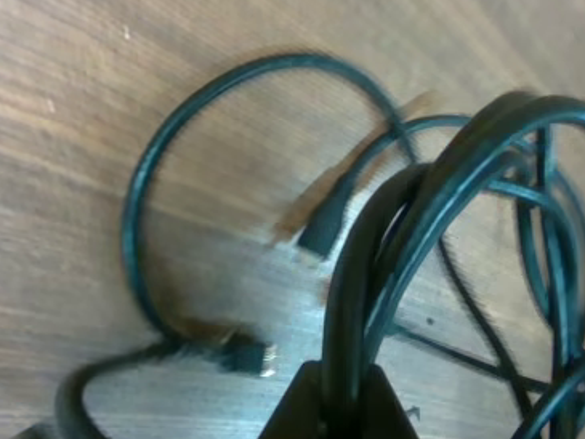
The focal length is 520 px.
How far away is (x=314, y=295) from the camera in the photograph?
246mm

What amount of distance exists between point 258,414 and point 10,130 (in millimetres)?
160

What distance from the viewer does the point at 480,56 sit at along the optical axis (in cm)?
26.7

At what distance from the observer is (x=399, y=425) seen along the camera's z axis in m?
0.069

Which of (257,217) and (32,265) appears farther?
(257,217)

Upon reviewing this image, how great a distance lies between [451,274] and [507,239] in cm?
5.6

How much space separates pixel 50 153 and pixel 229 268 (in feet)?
0.263

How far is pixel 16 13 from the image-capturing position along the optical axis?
0.153 metres

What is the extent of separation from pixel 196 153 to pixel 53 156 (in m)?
0.047

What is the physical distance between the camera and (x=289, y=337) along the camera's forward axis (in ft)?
0.802

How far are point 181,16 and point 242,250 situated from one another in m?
0.092

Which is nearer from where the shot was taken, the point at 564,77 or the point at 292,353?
the point at 292,353

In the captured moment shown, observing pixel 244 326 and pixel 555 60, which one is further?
pixel 555 60

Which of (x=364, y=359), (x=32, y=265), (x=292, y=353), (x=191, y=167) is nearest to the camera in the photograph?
(x=364, y=359)

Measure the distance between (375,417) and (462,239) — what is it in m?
0.248

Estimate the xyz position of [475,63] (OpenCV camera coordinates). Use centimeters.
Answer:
(9.7, -8.3, 26.6)

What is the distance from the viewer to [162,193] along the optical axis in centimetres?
19.2

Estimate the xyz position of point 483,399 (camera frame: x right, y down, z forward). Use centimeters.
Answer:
(13.9, 13.1, 36.8)

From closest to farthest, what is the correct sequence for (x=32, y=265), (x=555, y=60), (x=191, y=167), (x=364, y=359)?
(x=364, y=359), (x=32, y=265), (x=191, y=167), (x=555, y=60)

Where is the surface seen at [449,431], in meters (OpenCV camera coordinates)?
(0.109, 0.146, 0.352)

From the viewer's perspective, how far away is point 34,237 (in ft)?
0.565

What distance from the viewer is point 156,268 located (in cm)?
19.8

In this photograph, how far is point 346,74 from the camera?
222mm
